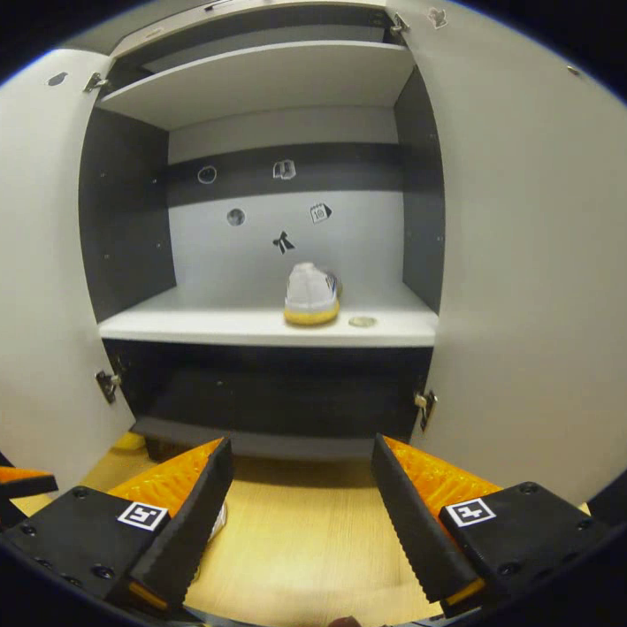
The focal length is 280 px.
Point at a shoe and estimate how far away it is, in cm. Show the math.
Location: (310, 295)
Edges: (286, 294), (340, 294)
Span in pixels = 340 - 286 = 54 px
Real span: about 5.7 cm
Depth = focal length * real span / span in pixels = 280 * 5.7 / 54 = 29.6 cm
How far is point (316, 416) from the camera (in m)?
0.436
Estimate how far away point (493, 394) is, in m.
0.175
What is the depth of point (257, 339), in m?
0.299
